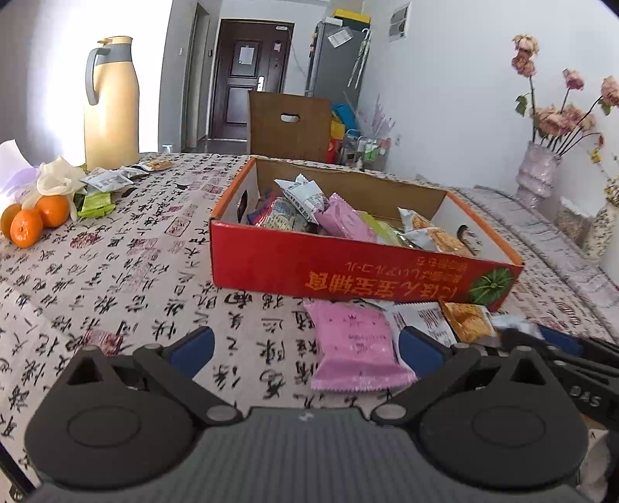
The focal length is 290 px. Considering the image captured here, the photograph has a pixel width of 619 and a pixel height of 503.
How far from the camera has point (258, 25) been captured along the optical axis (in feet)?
11.190

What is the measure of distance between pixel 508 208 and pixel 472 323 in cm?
65.1

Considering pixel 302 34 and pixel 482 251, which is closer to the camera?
pixel 482 251

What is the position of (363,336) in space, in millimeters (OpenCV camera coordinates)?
(42, 59, 210)

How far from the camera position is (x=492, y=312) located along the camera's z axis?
0.290m

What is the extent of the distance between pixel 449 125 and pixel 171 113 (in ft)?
8.773

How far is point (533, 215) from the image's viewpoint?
642mm

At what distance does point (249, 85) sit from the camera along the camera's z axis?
3972 mm

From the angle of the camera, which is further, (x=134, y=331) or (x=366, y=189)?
(x=366, y=189)

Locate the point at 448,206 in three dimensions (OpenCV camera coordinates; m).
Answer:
(0.231, -0.084, 0.430)

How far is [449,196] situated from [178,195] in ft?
1.463

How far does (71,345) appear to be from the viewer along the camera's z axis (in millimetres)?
166

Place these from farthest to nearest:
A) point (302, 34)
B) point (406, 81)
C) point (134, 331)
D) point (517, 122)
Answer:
point (302, 34), point (406, 81), point (517, 122), point (134, 331)

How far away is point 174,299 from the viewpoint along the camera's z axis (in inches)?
9.41

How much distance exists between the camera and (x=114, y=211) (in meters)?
0.359

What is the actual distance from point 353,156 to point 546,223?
5.705ft

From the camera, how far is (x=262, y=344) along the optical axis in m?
0.217

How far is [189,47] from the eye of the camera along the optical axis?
255.0cm

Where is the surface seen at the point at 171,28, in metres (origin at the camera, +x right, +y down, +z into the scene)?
(-1.278, -2.163, 1.855)

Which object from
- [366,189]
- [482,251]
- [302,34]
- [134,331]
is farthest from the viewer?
[302,34]

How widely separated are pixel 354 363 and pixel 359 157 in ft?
6.882

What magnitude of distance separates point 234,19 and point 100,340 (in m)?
5.006

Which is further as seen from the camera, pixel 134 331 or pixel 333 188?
pixel 333 188
